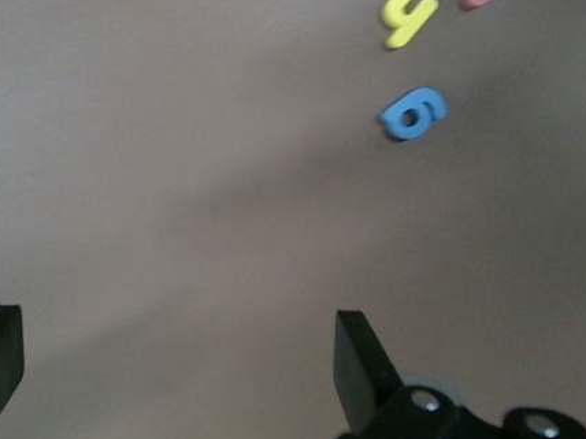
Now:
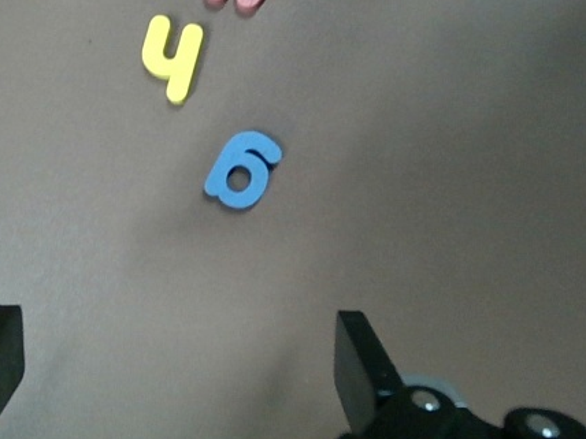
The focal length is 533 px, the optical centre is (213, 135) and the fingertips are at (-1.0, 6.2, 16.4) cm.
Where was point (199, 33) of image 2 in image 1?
[434, 5]
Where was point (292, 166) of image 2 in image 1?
[450, 124]
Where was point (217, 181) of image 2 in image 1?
[393, 114]
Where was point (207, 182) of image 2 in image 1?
[384, 113]
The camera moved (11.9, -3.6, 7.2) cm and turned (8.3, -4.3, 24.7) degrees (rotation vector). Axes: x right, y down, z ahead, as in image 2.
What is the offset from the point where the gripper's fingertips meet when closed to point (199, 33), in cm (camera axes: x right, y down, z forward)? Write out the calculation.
Match in image 1: (434, 5)
Lens distortion: small
Corrected for the turn = (434, 5) rotated by (-8.3, 4.3, -24.7) degrees = (413, -8)
Parallax in x = 413 - 199 = 214 px
Pixels from centre = 413 - 213 = 200 px
Depth = (focal length * move right - pixels from centre * move ahead) / parallax = (533 * 11.9 - 200 * 7.2) / 214 = (6342.7 - 1440) / 214 = 4902.7 / 214 = 22.9 cm
Right of the camera = (x - centre x) * depth / focal length = (199 - 213) * 22.9 / 533 = -0.6 cm
Down from the camera = (y - centre y) * depth / focal length = (33 - 135) * 22.9 / 533 = -4.4 cm
Offset = (right, down, depth) - fingertips = (-0.6, -4.4, 22.9) - (-1.0, 6.2, 16.4) = (0.4, -10.6, 6.5) cm
If I closed now, would that point be between the fingertips? no
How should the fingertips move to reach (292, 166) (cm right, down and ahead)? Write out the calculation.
Match in image 1: (450, 124)
Lens distortion: small
Corrected for the turn = (450, 124) rotated by (-8.3, 4.3, -24.7) degrees = (486, 90)
Parallax in x = 486 - 292 = 194 px
Pixels from centre = 486 - 213 = 273 px
Depth = (focal length * move right - pixels from centre * move ahead) / parallax = (533 * 11.9 - 273 * 7.2) / 194 = (6342.7 - 1965.6) / 194 = 4377.1 / 194 = 22.6 cm
Right of the camera = (x - centre x) * depth / focal length = (292 - 213) * 22.6 / 533 = 3.3 cm
Down from the camera = (y - centre y) * depth / focal length = (166 - 135) * 22.6 / 533 = 1.3 cm
Offset = (right, down, depth) - fingertips = (3.3, 1.3, 22.6) - (-1.0, 6.2, 16.4) = (4.3, -4.9, 6.2) cm
If I closed now, would that point be between the fingertips? no
